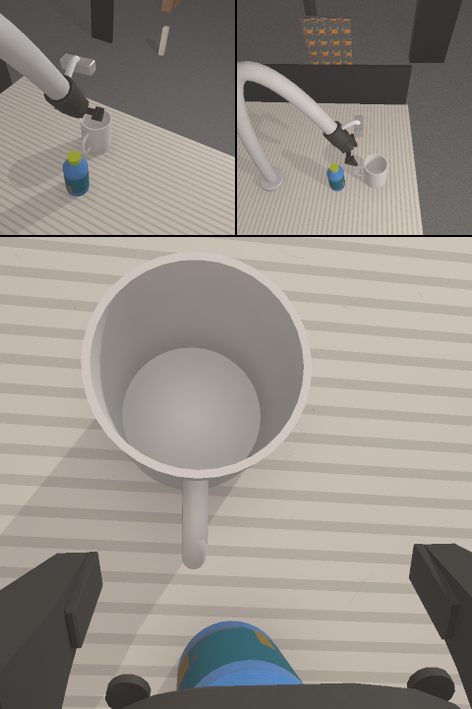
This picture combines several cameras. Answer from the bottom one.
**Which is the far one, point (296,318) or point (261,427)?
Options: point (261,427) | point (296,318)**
point (261,427)

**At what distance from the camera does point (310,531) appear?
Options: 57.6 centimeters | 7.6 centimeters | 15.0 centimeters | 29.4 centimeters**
29.4 centimeters

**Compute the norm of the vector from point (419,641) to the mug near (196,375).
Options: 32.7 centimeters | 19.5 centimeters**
19.5 centimeters

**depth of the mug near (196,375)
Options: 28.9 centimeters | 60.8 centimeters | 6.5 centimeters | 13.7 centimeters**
28.9 centimeters

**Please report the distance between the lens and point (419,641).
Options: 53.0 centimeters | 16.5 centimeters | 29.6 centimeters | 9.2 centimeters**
29.6 centimeters

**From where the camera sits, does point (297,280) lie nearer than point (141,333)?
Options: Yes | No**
No

